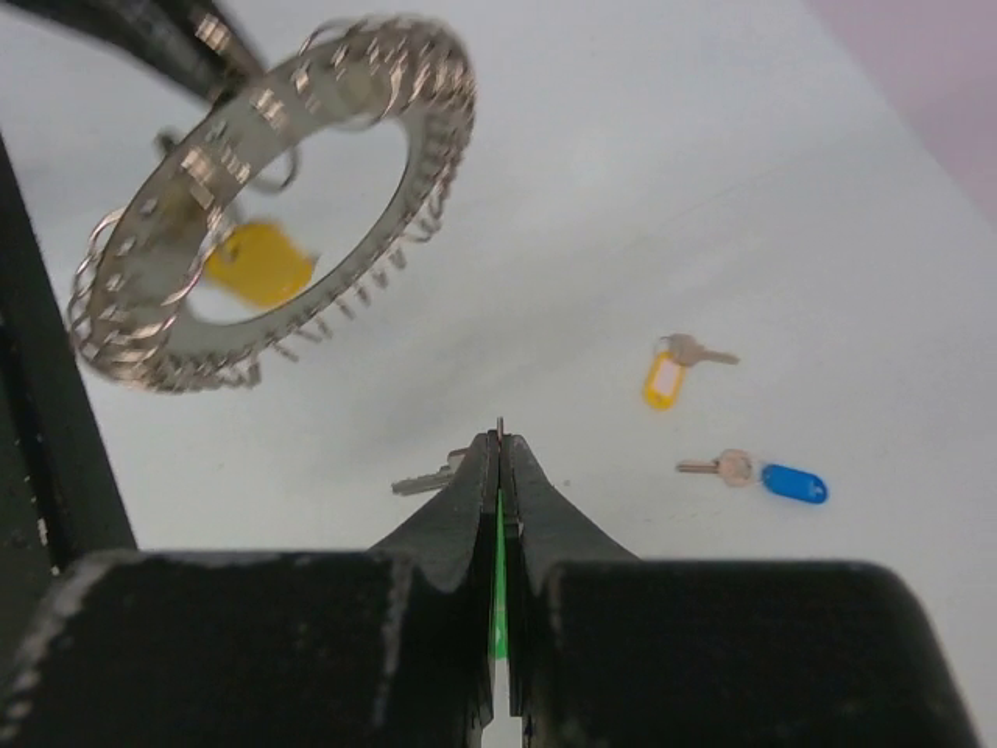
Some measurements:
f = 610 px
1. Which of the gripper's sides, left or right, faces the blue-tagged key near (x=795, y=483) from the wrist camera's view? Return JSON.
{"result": "right"}
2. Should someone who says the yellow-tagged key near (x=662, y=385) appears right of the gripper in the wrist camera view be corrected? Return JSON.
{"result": "no"}
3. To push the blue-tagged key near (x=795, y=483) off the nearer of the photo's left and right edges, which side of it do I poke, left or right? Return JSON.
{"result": "left"}
